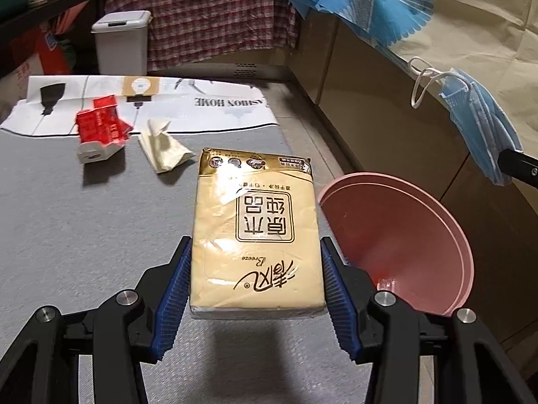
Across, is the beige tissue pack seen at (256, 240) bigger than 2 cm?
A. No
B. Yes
B
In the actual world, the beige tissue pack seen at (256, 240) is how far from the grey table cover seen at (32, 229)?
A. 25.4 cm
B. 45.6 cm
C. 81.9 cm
A
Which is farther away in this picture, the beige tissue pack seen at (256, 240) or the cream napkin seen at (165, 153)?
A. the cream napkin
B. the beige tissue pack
A
